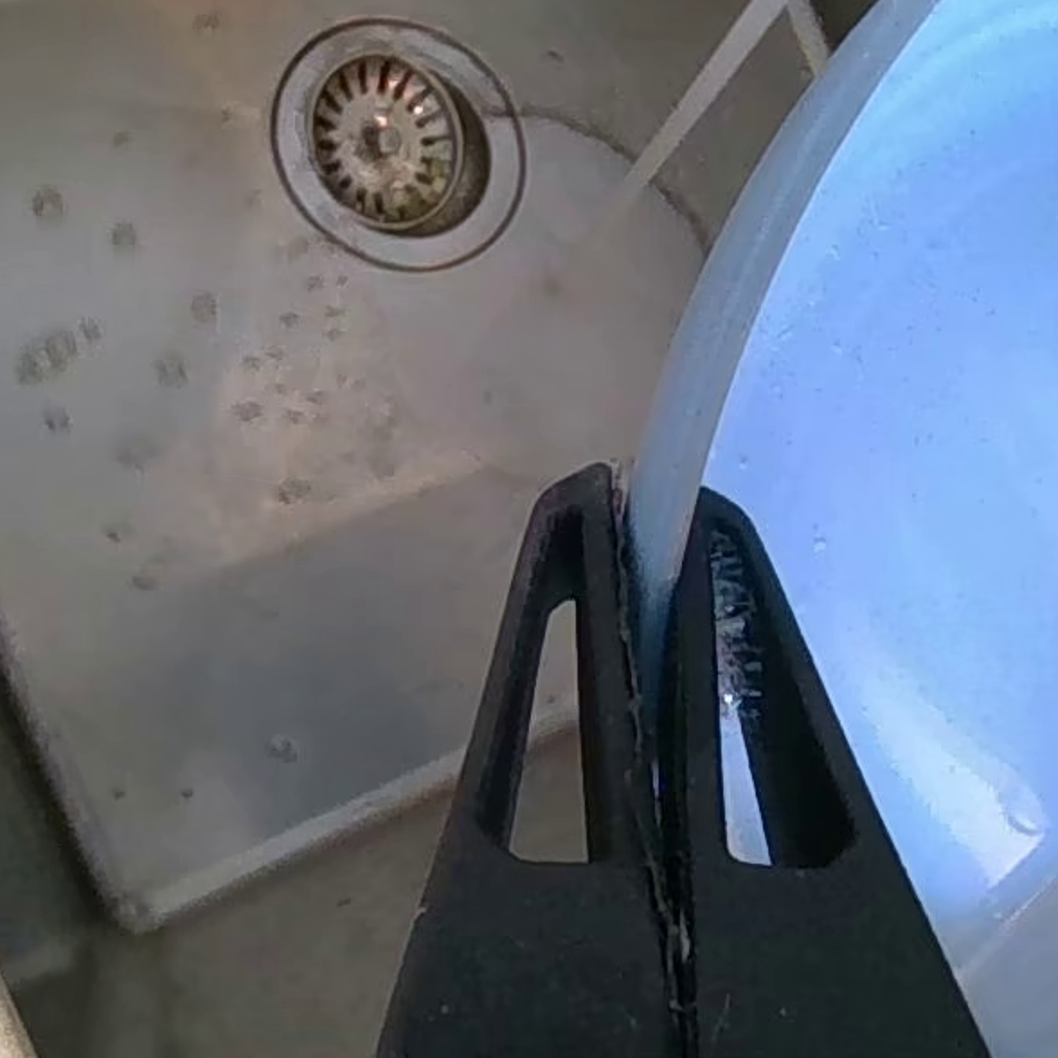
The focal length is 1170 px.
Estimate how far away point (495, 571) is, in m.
0.527
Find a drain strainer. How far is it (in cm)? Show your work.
Position in the image: (393, 126)
Edges: (289, 68), (505, 219)
Size in the image = sqrt((505 - 289)**2 + (219 - 68)**2) = 264 px
Actual size ~ 11.7 cm
Distance from the camera = focal length * actual size / size in the image = 1170 * 11.7 / 264 = 51.9 cm
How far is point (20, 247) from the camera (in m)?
0.466
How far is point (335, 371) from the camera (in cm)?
51.0
